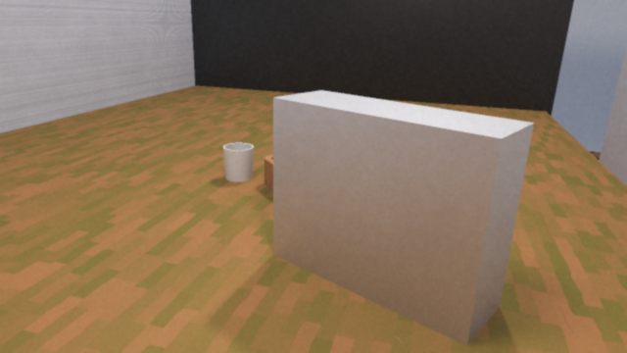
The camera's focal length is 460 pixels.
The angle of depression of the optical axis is 19°.
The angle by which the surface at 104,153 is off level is 0°.
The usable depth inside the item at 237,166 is 3 cm.
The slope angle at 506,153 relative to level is 90°.
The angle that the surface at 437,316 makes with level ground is 90°.
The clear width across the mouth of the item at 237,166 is 3 cm.
